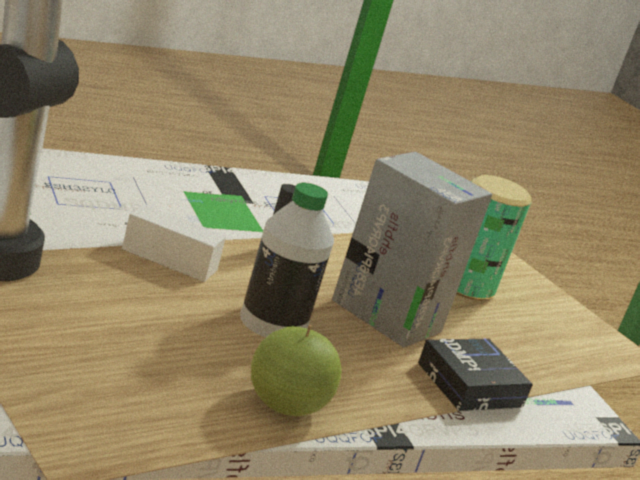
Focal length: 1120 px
what depth is the bottle seen at (289, 264) at 98.6 cm
distance from the spot at pixel (312, 397) to the can seen at (494, 237)? 36.3 cm
Looking at this photo, what's the depth of the can seen at (494, 237)? 117.0 cm
What's the distance to the box seen at (410, 247) from the camera position? 104.4 cm
How far is the spot at pixel (345, 3) from me, looking through this camera? 400.6 cm
